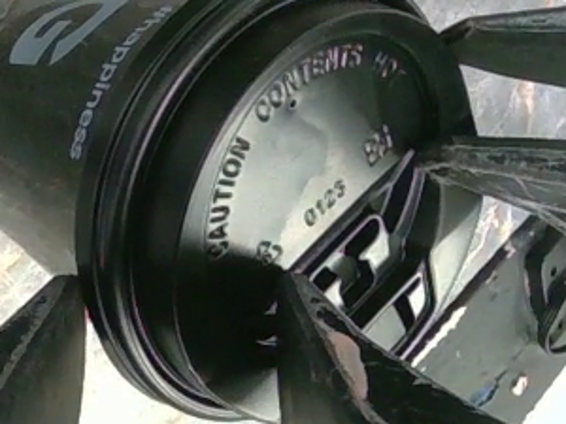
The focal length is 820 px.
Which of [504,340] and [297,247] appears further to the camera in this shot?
[504,340]

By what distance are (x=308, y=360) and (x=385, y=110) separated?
0.06m

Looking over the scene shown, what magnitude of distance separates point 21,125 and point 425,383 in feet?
0.34

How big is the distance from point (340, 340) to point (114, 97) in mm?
53

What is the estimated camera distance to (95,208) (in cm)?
12.8

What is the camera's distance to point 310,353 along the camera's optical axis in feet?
0.35

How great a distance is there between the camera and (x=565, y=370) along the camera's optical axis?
0.51m

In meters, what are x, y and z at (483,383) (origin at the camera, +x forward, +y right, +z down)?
(0.437, 0.102, 0.088)

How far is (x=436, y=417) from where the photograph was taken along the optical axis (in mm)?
86

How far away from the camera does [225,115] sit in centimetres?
12.5

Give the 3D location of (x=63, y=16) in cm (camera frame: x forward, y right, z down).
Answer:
(18.2, -5.1, -4.5)

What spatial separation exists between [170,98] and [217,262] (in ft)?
0.09

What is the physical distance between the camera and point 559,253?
44.6 centimetres

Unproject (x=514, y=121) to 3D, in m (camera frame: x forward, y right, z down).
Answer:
(0.399, 0.107, -0.043)

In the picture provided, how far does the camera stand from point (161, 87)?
126 millimetres

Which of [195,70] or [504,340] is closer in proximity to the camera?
[195,70]

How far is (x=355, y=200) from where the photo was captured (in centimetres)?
15.3

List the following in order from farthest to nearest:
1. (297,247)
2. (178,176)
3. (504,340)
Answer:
(504,340)
(297,247)
(178,176)

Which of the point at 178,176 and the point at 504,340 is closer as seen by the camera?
the point at 178,176

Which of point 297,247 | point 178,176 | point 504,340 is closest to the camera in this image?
point 178,176

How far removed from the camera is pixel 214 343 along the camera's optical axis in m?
0.14

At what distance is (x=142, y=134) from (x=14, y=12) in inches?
3.95

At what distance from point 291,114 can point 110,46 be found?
0.04 meters
